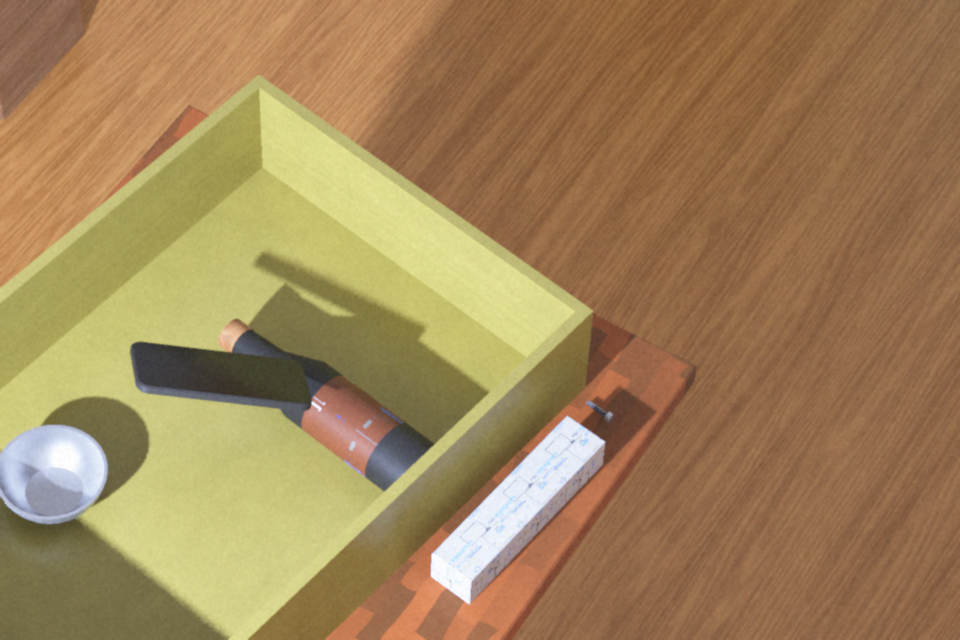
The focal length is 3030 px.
Operator: For my lab report, what is the width of the box (cm)?
Robot: 5 centimeters.
Operator: how far is the phone at [220, 376] from the bowl at [52, 473] in real life
(in cm)
Robot: 18 centimeters.
Operator: What's the real length of the box, longest dimension (cm)?
Robot: 19 centimeters.
